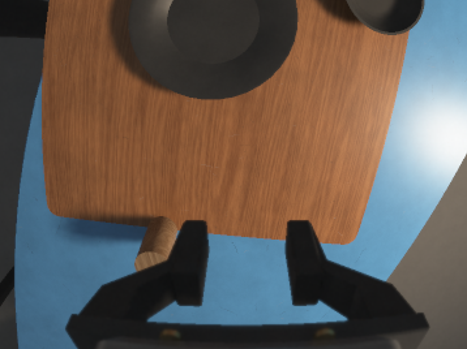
What's the distance between the gripper's fingertips and the cylinder? Answer in centimeters.

The gap is 21.3 centimeters.

What movement along the gripper's own three axes takes its tips to the plate at (213, 20)? Answer in centimeters.

Estimate: 3.2 centimeters to the left, 7.9 centimeters up and 23.2 centimeters forward.

Should the TCP slide left or right to align with the point at (75, 167)?

I'd say left.

The point at (48, 175) is on the left or the right of the end effector?

The answer is left.

